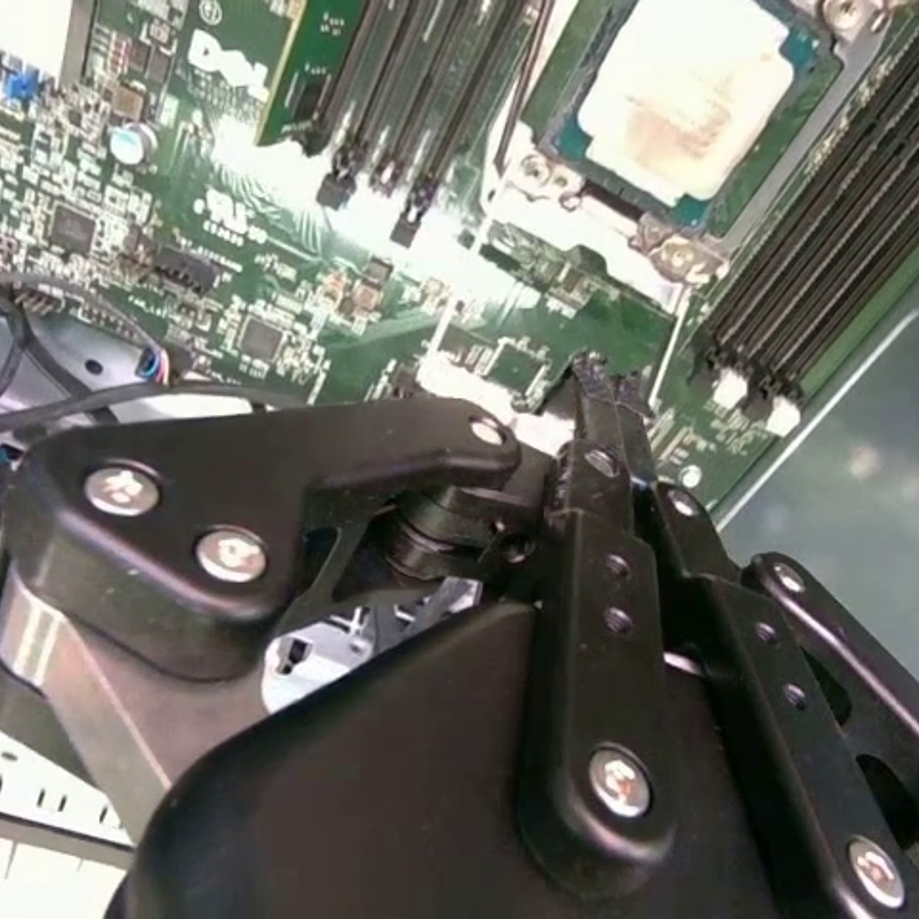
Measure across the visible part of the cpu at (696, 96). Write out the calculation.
True span ≈ 4.3 cm
Endpoints: (615, 45), (759, 136)
Span in the image = √((759 − 615)² + (136 − 45)²) = 170 px
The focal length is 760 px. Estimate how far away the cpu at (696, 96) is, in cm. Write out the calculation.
Depth = focal length × true span ÷ span in the image = 760 × 4.3 ÷ 170 = 19.2 cm
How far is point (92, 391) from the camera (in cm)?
24.8
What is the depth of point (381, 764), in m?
0.060
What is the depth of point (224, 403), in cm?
26.1
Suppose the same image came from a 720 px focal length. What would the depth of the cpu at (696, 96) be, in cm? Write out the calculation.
Depth = focal length × true span ÷ span in the image = 720 × 4.3 ÷ 170 = 18.2 cm
